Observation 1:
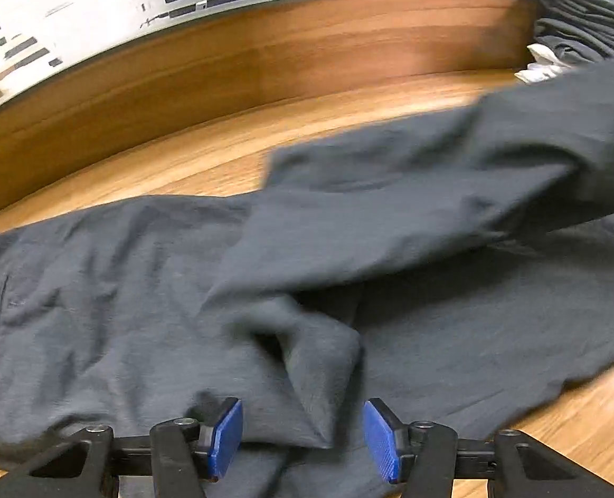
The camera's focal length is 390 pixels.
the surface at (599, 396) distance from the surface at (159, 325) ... 30.5 centimetres
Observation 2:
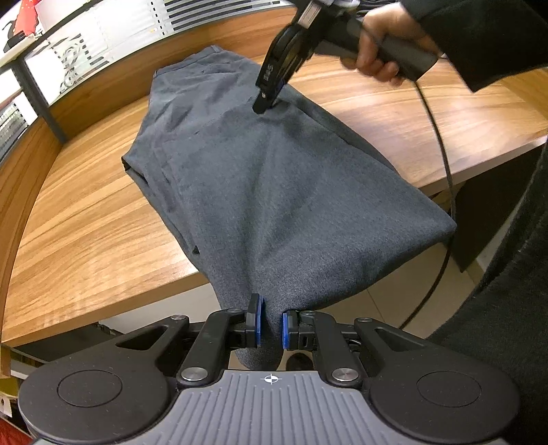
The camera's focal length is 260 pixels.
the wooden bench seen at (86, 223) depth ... 30.8 centimetres
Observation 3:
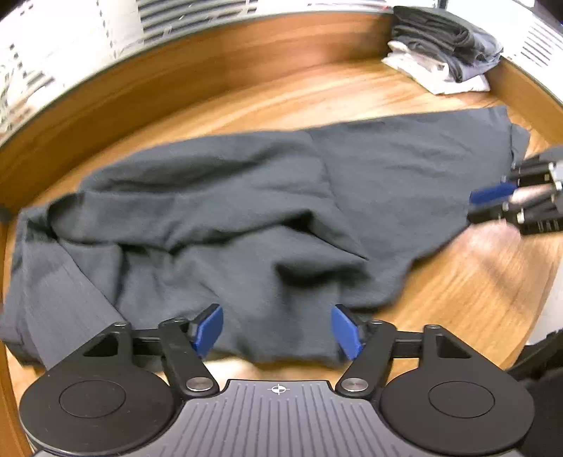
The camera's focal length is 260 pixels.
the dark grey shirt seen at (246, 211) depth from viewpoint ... 21.6 centimetres
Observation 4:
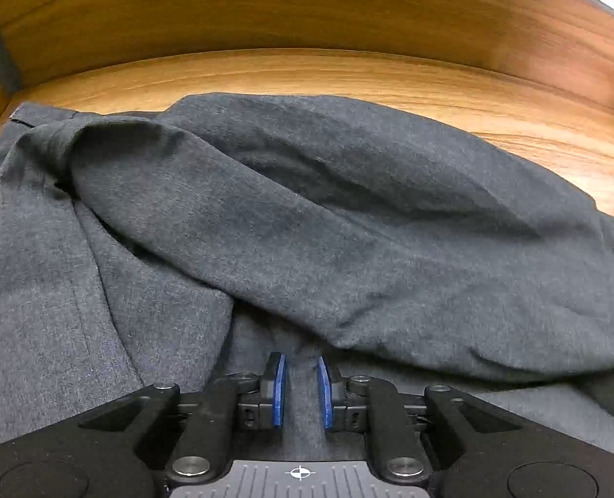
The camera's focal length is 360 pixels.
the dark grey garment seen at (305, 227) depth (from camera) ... 13.8 centimetres
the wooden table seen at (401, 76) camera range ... 27.6 centimetres
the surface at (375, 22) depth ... 28.6 centimetres
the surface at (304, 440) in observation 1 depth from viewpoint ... 18.1 centimetres
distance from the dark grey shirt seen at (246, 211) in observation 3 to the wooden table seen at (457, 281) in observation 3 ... 21.8 centimetres
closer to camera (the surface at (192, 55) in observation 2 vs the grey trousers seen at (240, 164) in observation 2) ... the grey trousers seen at (240, 164) in observation 2
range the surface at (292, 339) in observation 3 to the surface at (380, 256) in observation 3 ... 11.3 centimetres
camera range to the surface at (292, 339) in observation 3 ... 18.6 centimetres
